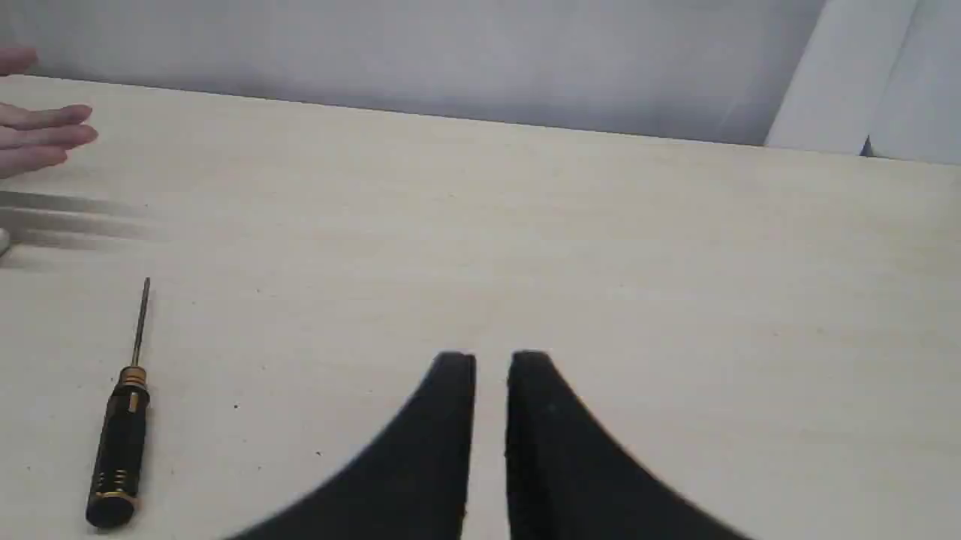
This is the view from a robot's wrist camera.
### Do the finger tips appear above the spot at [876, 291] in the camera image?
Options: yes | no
no

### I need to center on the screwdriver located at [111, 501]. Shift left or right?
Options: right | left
left

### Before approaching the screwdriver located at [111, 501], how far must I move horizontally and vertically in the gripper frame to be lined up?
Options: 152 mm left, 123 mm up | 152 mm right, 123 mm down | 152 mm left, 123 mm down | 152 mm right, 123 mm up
152 mm left, 123 mm down

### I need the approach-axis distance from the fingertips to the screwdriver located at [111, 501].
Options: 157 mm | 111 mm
111 mm

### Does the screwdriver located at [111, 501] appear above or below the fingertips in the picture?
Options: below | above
below

